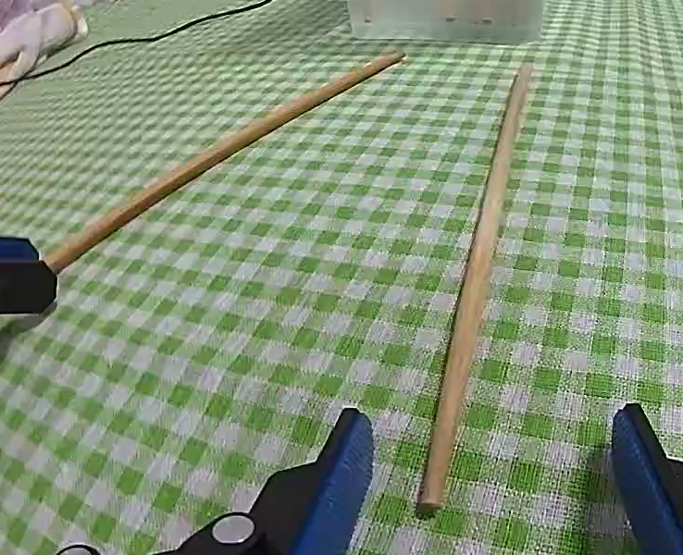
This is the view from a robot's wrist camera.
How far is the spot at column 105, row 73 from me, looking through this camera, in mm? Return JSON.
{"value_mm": 409}
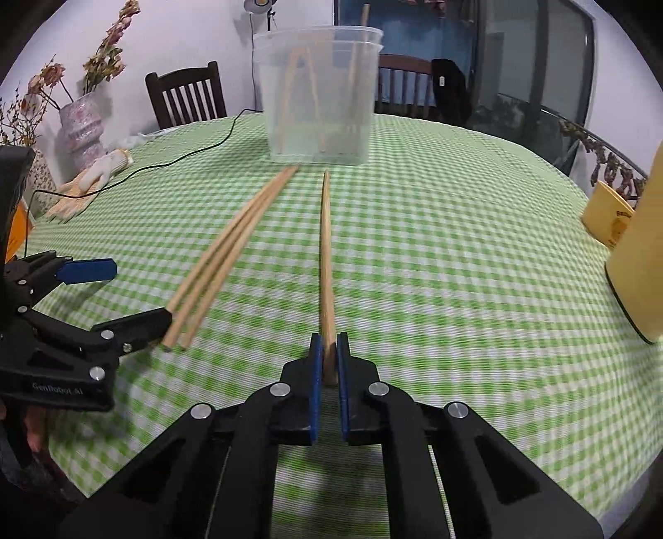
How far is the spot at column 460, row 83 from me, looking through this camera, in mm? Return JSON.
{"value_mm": 747}
